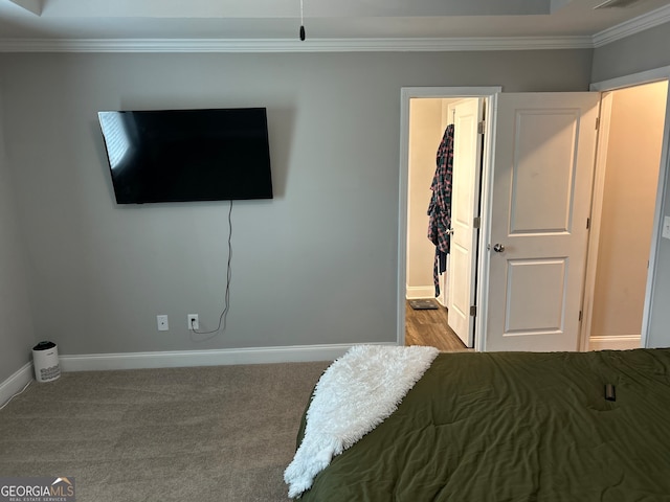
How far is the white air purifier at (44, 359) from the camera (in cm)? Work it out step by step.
Opposite edges: (43, 340), (49, 381)
True size: about 31.0 cm
Apparent size = sqrt((49 - 43)^2 + (381 - 340)^2) = 41 px
Focal length: about 440 px
Depth = focal length * true size / apparent size = 440 * 31.0 / 41 = 332.7 cm
